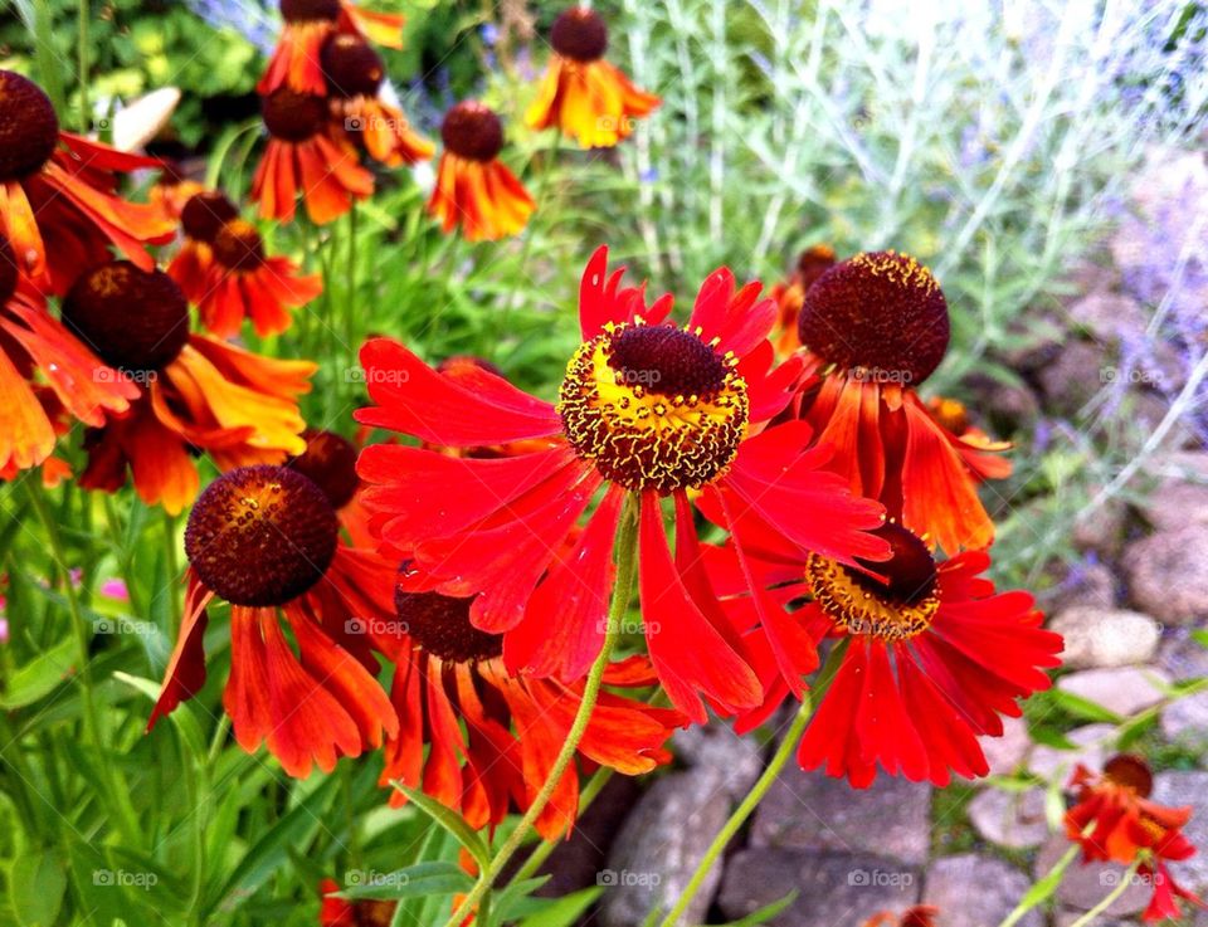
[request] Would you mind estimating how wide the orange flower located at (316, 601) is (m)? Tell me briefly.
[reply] Best guess: 0.040 m.
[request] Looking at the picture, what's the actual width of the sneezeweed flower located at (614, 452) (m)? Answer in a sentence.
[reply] It's about 0.058 m across.
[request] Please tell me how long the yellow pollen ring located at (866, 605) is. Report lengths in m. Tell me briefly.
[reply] Approximately 0.018 m.
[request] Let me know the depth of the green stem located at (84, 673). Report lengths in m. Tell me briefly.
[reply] Around 0.229 m.
